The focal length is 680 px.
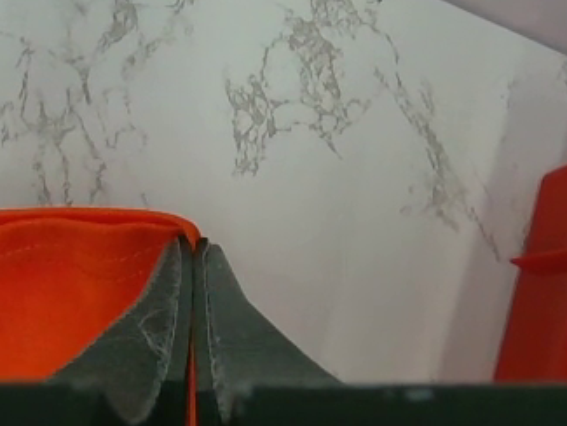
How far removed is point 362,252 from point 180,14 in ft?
0.49

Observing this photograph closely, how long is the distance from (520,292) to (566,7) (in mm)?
152

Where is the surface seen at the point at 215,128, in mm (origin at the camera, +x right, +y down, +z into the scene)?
(-33, -41, 329)

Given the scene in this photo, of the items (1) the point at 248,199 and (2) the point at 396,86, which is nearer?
(1) the point at 248,199

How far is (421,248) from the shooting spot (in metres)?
0.35

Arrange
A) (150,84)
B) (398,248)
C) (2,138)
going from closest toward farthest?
(2,138), (150,84), (398,248)

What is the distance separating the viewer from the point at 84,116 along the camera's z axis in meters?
0.31

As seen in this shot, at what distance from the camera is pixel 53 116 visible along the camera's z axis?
303 mm

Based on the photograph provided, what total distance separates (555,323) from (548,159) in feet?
0.35

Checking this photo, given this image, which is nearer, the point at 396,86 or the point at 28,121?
the point at 28,121

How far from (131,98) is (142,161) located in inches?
1.22

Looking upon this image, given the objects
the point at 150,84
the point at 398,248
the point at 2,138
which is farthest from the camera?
the point at 398,248

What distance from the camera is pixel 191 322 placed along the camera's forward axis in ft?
0.33

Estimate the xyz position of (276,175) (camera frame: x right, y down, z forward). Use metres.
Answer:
(-0.004, -0.019, 0.335)

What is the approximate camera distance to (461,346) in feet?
1.16

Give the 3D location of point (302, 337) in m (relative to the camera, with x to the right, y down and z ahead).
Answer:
(0.008, 0.058, 0.325)

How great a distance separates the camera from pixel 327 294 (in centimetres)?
33.3

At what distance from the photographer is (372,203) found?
0.35m

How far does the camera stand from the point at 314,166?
0.34m

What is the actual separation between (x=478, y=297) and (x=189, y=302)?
0.28 m

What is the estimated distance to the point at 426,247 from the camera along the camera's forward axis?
0.35 meters

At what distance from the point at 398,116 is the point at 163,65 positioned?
4.97 inches

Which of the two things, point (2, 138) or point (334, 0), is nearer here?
point (2, 138)
